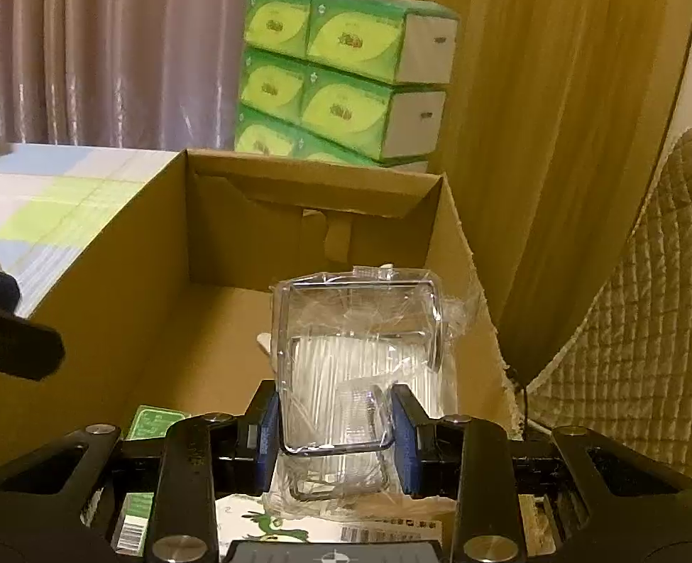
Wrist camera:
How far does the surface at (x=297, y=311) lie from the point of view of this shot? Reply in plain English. Somewhere near 15.6 cm.
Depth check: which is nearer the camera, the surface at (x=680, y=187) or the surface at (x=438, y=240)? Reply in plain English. The nearer one is the surface at (x=438, y=240).
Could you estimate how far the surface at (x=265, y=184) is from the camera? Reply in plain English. It's about 41.1 cm away.
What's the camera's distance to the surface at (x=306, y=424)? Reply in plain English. That's 13.2 cm.
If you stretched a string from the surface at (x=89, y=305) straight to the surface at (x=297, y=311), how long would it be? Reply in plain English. Estimated: 17.1 cm.
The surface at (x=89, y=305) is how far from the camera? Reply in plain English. The camera is 27.0 cm from the surface at (x=89, y=305).
